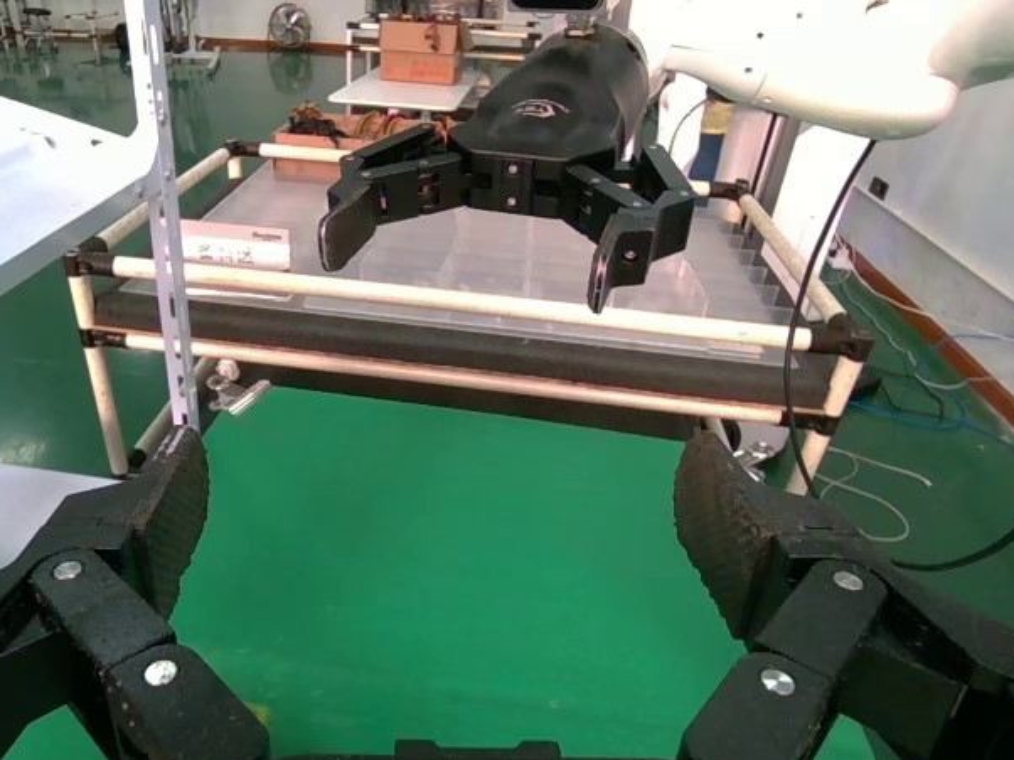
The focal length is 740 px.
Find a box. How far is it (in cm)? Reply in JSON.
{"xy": [421, 46], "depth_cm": 297.1}
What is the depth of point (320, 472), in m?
0.734
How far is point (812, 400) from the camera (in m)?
0.957
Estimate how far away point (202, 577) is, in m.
0.612
